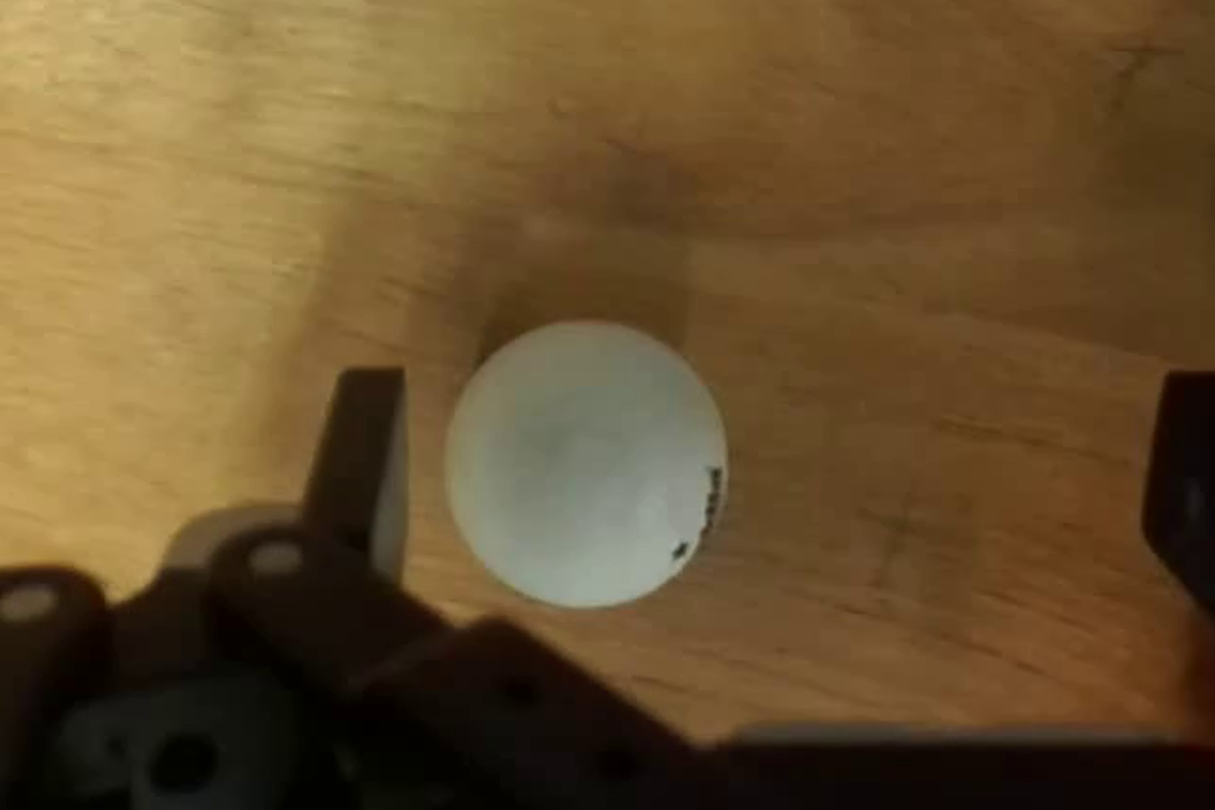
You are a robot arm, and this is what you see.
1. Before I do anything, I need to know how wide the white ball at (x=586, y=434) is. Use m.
0.038 meters.
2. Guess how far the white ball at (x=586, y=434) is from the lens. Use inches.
7.4 inches.
